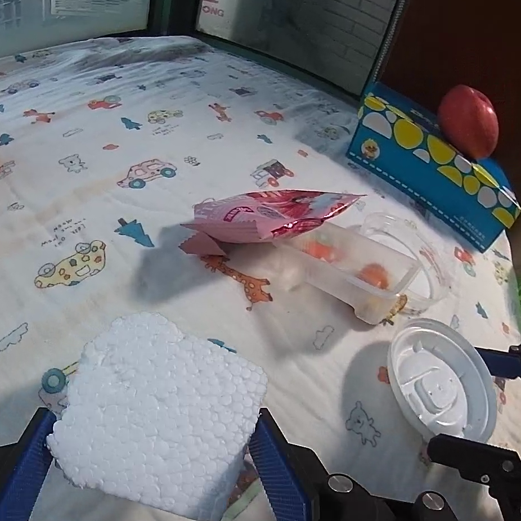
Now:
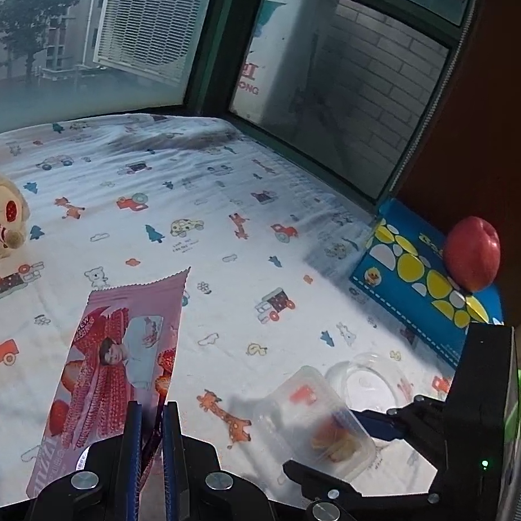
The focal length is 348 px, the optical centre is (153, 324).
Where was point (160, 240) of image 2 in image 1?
[137, 127]
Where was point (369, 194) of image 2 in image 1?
[353, 92]
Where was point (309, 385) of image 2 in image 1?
[326, 245]
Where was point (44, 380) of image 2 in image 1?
[20, 261]
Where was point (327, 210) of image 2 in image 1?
[312, 102]
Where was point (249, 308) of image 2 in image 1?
[244, 175]
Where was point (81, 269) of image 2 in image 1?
[55, 158]
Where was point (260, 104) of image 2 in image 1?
[227, 23]
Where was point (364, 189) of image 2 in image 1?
[346, 87]
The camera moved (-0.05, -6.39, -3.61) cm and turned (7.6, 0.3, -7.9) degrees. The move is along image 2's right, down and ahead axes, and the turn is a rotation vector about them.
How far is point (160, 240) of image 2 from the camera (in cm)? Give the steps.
In image 1: (137, 127)
Lens distortion: too large to triangulate
Depth by eye ≈ 36.6 cm
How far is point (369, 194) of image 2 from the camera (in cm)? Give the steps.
In image 1: (353, 92)
Lens distortion: too large to triangulate
Depth by eye ≈ 56.1 cm
